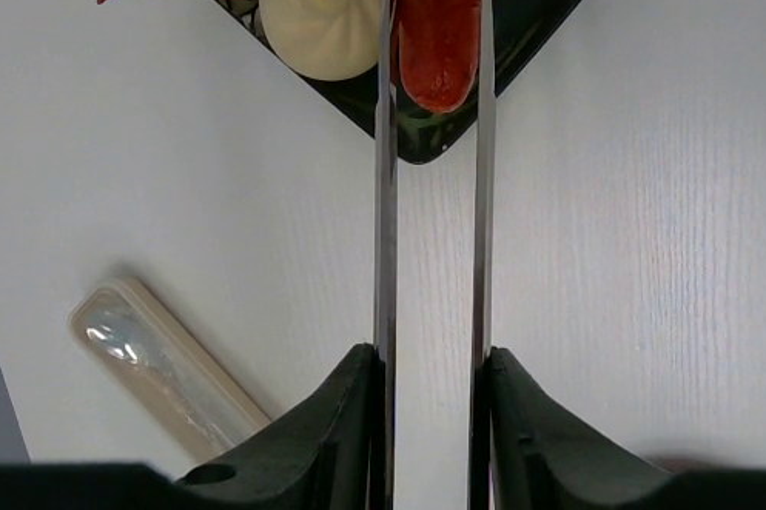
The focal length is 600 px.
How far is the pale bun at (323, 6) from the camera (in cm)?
25.5
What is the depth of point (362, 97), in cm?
27.9
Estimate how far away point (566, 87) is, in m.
0.278
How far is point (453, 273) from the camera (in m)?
0.316
